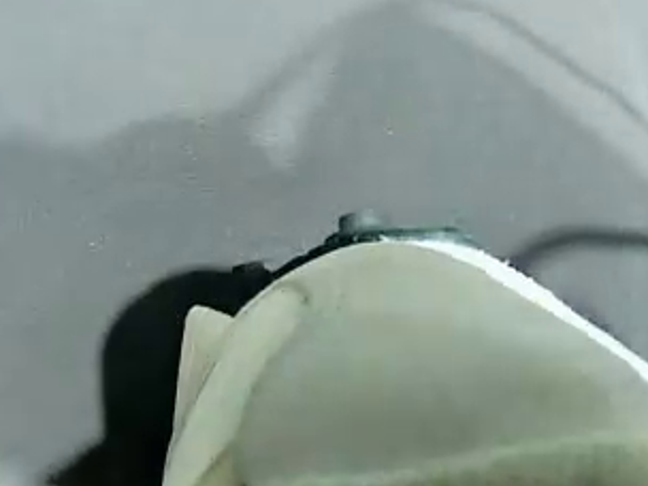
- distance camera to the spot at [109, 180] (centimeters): 13.4
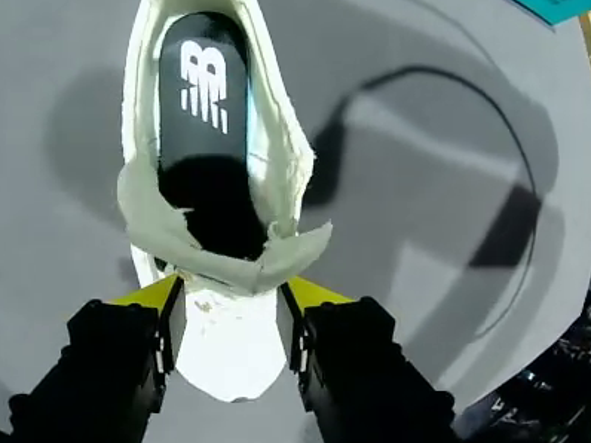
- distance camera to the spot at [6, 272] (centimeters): 18.2
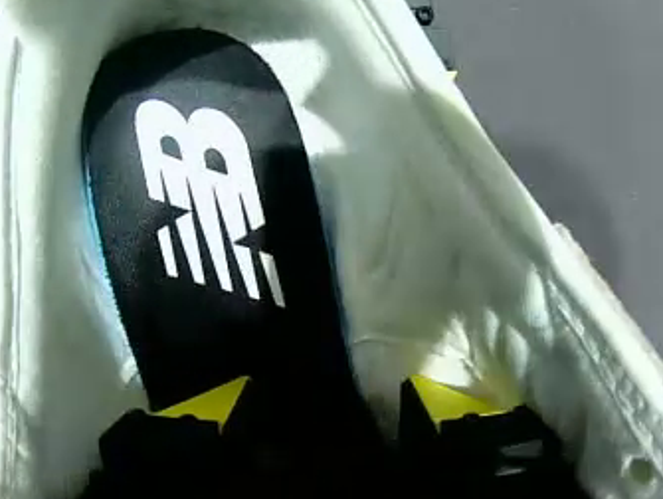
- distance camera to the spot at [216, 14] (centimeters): 9.0
